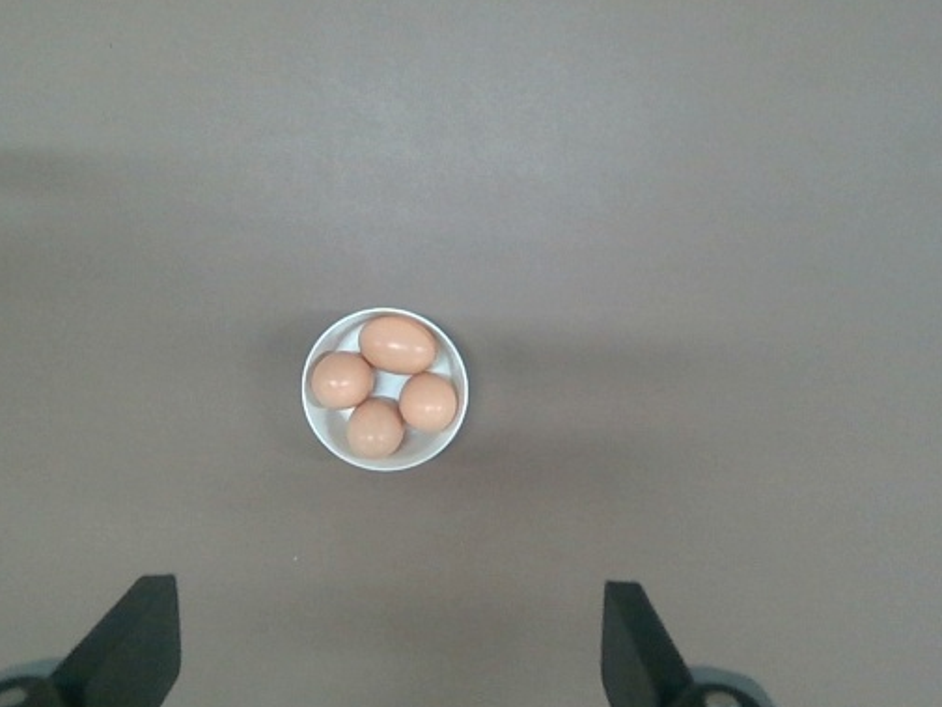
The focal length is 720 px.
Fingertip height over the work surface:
39.7 cm
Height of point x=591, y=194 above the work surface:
0.0 cm
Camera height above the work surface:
55.1 cm
